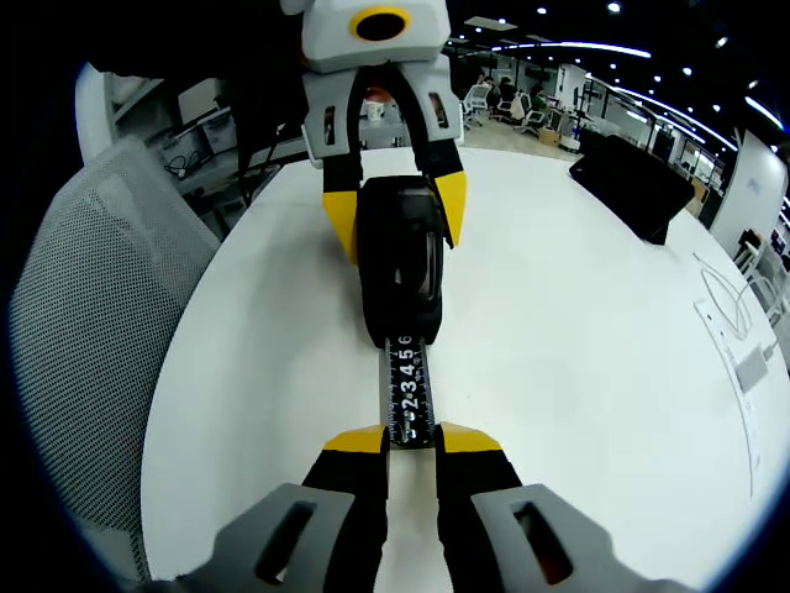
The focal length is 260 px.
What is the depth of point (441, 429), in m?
0.099
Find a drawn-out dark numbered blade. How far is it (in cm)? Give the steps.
Position in the image: (410, 400)
Endpoints: (388, 393), (429, 391)
Span in pixels = √((429 − 388)² + (393 − 391)²) = 41 px
Real span ≈ 2.1 cm
Depth = focal length × real span / span in pixels = 260 × 2.1 / 41 = 13.3 cm
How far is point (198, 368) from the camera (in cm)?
14.6
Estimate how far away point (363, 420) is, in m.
0.129
